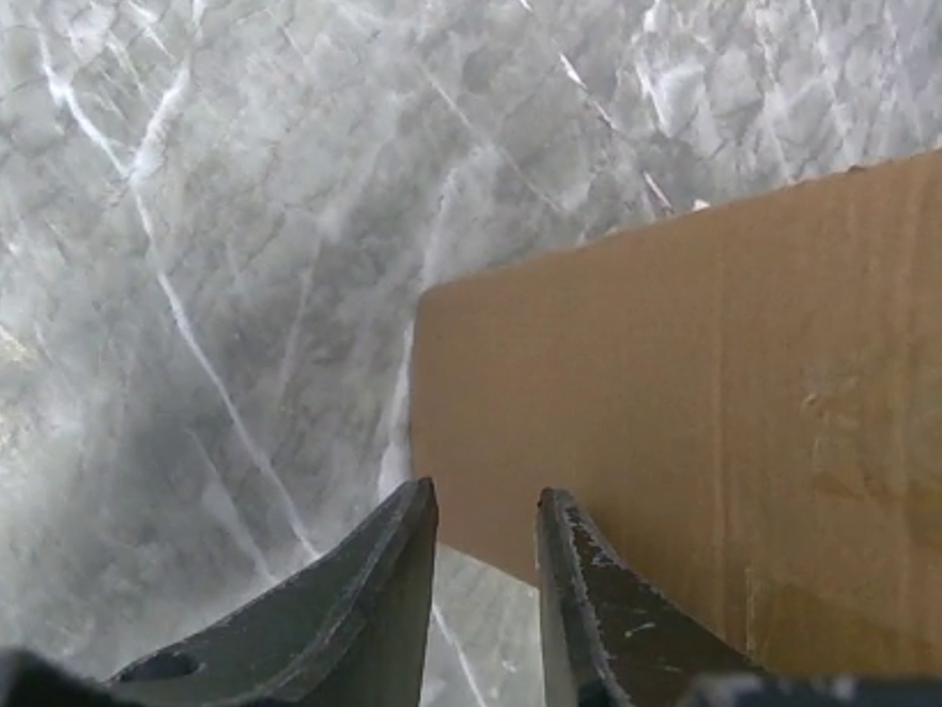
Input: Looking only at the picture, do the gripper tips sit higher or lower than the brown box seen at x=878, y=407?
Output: lower
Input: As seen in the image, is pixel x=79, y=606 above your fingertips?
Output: no
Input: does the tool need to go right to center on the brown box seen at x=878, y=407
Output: yes
